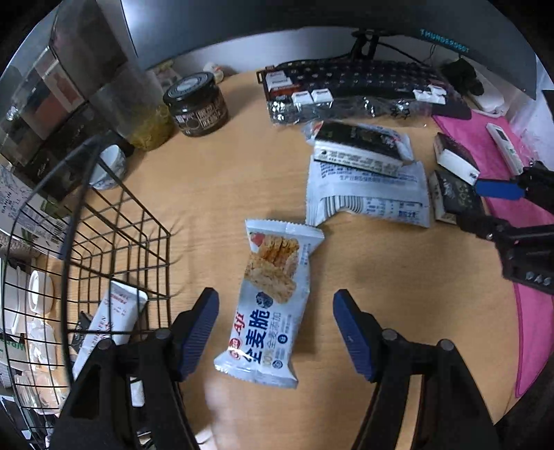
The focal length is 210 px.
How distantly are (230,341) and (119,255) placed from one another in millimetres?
159

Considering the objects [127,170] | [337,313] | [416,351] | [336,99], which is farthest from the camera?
[127,170]

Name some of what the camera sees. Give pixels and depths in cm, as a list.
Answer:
- table (215, 194): 18.9 cm
- snack packet (274, 305): 12.2 cm
- basket (118, 242): 18.7 cm

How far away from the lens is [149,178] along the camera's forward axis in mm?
213

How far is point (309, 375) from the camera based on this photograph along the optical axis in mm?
124

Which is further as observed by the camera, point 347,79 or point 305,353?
point 347,79

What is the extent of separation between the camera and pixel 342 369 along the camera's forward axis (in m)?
0.12

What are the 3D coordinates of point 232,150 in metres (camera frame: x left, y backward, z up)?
(0.044, -0.207, 0.086)

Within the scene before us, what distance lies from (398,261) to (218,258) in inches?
5.58

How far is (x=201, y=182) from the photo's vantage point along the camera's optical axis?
19.7cm

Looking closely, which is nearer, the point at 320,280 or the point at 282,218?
the point at 320,280

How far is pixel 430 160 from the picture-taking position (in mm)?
173

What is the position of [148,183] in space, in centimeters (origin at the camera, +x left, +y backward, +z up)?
(14.7, -21.0, 5.8)

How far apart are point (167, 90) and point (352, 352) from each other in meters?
0.29

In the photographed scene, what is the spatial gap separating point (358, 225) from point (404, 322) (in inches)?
3.33

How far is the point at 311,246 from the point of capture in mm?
140

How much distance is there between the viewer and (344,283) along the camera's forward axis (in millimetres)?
145

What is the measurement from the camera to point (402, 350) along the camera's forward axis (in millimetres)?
61
